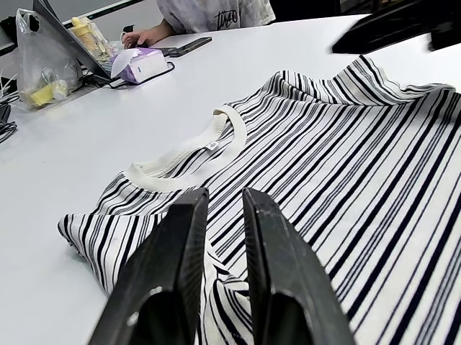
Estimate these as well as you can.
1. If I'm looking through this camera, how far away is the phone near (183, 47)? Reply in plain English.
The depth is 28.3 inches.
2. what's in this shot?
A striped black and white shirt lies on a white table in front of dark gripper jaws, with a person, a phone and some small items at the back.
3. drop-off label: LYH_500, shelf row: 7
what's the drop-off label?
LYH_500
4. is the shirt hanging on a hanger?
No, it's on the table.
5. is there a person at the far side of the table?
Yes, part of a person is visible at the far edge.
